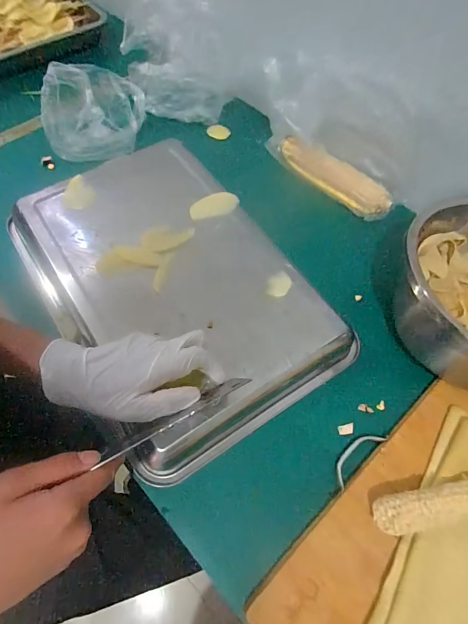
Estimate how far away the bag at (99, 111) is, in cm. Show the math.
Edge pixels: (40, 111), (146, 111)
Actual size: about 18.8 cm
Apparent size = 146 - 40 = 106 px
Focal length: about 330 px
Depth = focal length * actual size / apparent size = 330 * 18.8 / 106 = 58.5 cm
